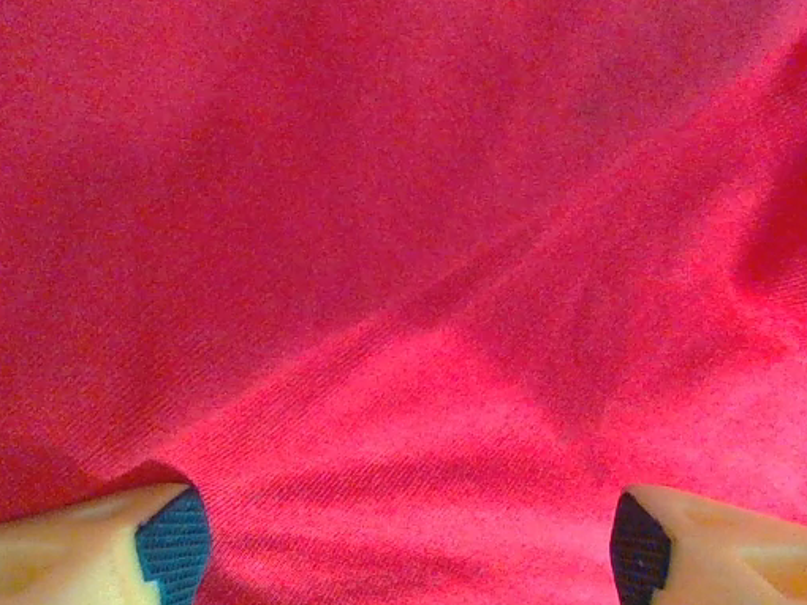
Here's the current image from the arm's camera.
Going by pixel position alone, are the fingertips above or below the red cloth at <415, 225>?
In the photo, the fingertips are below the red cloth at <415, 225>.
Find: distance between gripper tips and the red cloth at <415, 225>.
Distance is 0.04 metres.
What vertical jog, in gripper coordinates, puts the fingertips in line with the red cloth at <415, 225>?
It's 0.04 metres up.
